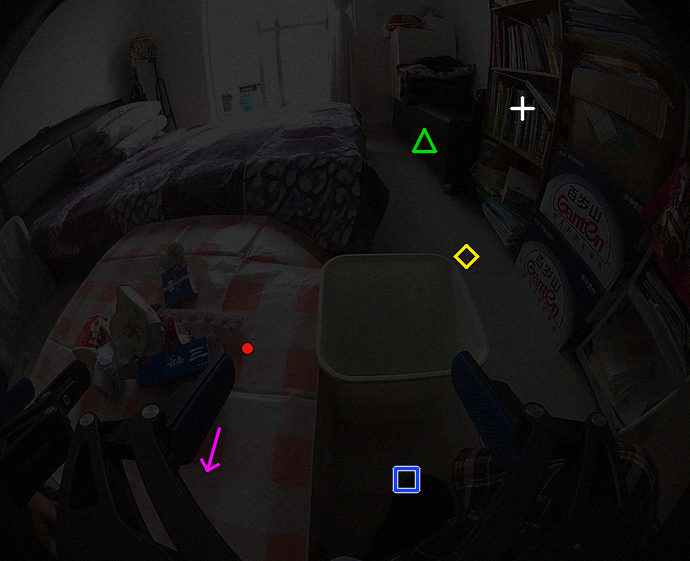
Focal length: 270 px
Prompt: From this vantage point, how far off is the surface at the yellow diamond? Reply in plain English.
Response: It's roughly 0.855 m from the lens.

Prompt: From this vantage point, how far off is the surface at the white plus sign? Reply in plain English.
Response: Somewhere near 0.655 m.

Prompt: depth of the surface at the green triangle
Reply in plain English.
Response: 1.308 m.

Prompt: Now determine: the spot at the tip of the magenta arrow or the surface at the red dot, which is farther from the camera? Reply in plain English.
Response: It's the surface at the red dot.

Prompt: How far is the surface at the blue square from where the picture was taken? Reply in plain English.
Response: Somewhere near 0.387 m.

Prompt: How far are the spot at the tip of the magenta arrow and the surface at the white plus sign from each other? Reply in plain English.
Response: My estimate is 1.239 m.

